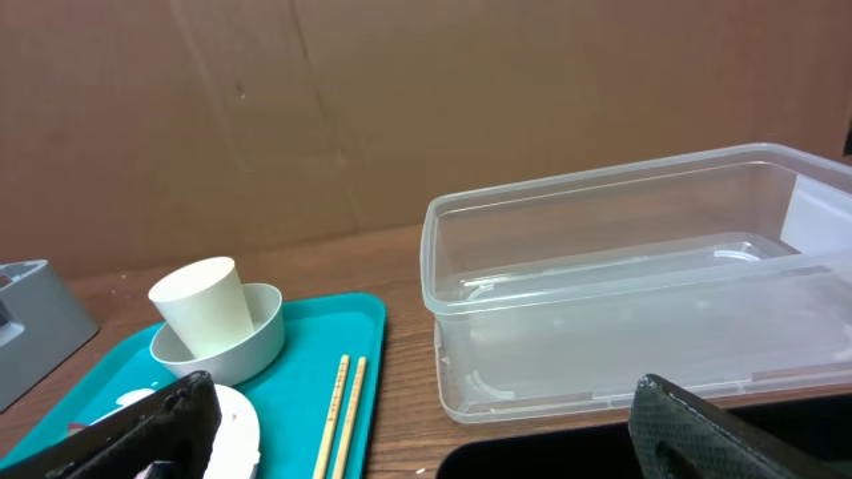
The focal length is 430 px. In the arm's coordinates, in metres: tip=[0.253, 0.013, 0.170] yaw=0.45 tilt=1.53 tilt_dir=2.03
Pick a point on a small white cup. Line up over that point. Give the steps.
Small white cup: at (196, 297)
Spot straight below the gripper: below the picture
Gap right in the picture ≈ -0.218 m
Gap up in the picture ≈ 0.236 m
Picture right, in the arm's axes = (cos(yaw), sin(yaw)) = (cos(0.45), sin(0.45)) = (0.900, 0.435)
Picture up, in the arm's axes = (-sin(yaw), cos(yaw)) = (-0.435, 0.900)
Move = gap right × picture right + gap up × picture up = -0.218 × (0.900, 0.435) + 0.236 × (-0.435, 0.900) = (-0.299, 0.118) m
Goal = tip + move = (0.253, 0.013) + (-0.299, 0.118) = (-0.046, 0.131) m
Distance to move = √((-0.299)² + 0.118²) = 0.321 m
Lined up before moving (within 0.02 m)? 0.321 ≥ 0.02, so no
